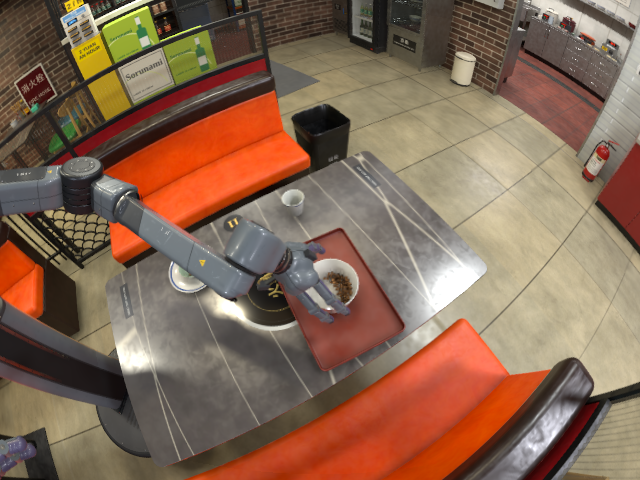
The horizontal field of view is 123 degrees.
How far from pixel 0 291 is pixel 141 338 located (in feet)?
5.354

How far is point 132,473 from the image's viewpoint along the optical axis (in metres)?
1.024

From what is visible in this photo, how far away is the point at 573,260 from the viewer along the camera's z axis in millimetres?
1580

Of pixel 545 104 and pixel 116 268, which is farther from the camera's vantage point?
pixel 545 104

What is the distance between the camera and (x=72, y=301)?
154.3cm

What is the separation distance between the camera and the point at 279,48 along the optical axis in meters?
3.742

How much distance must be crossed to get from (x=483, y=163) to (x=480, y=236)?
77.3 cm

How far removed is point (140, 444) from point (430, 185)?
2313 mm

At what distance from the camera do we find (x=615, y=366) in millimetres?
1119

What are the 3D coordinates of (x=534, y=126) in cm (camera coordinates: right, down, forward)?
(230.7, -122.1, 246.7)

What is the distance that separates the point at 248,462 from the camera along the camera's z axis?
2.537ft

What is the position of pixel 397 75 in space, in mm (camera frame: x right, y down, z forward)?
(902, -1915, 3030)

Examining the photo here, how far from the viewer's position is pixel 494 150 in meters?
2.226

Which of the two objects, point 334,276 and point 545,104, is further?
point 545,104

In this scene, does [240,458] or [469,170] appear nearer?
[240,458]

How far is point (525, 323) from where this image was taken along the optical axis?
139.5cm

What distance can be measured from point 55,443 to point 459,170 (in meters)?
3.490

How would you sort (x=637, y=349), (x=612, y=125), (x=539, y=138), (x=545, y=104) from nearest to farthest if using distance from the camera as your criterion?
(x=637, y=349), (x=612, y=125), (x=539, y=138), (x=545, y=104)

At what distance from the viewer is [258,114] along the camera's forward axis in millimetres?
1552

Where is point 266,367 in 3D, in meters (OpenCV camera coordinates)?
(-0.133, 0.318, 0.690)

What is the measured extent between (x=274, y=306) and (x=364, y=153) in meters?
0.674

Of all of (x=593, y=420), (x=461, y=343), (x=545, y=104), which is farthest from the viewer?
(x=545, y=104)

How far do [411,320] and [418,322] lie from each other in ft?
0.065
